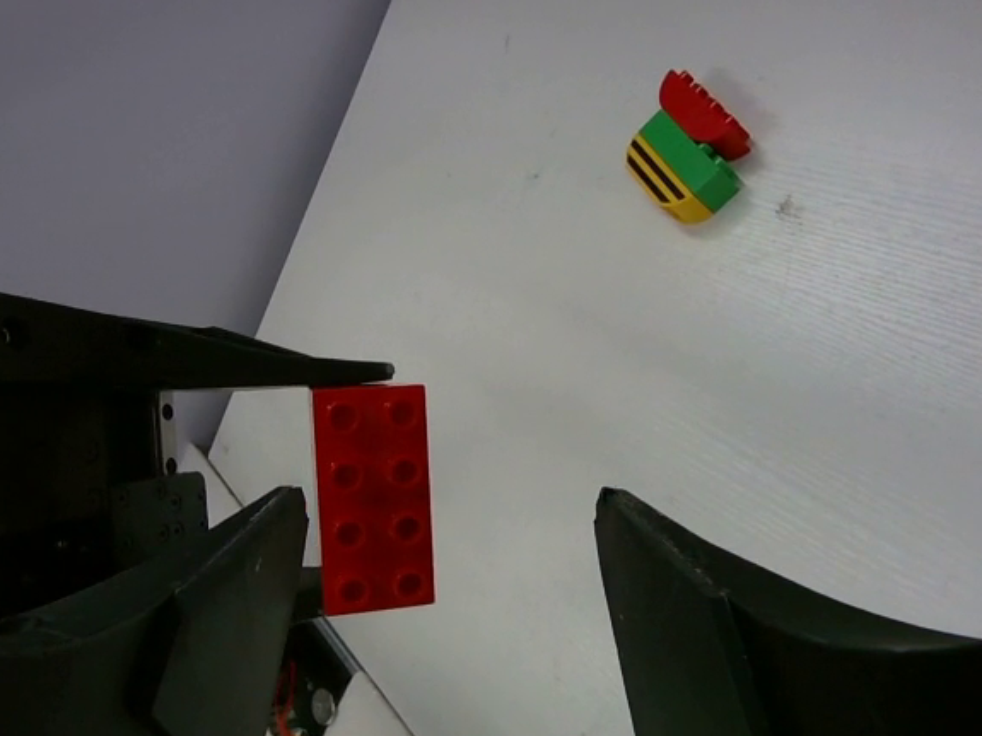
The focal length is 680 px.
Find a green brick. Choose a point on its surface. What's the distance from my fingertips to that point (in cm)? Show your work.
Where the fingertips would meet: pixel (448, 501), depth ≈ 14.9 cm
Green brick: pixel (702, 171), depth ≈ 38.6 cm
Forward = object depth − fingertip depth = 38.6 − 14.9 = 23.7 cm
Right of the fingertips ≈ 14.7 cm
Down from the fingertips ≈ -15.7 cm
Straight-line distance = √(forward² + right² + down²) = √(23.7² + 14.7² + (-15.7)²) = 32.0 cm
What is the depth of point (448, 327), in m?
0.550
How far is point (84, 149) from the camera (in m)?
0.613
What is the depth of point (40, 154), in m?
0.595
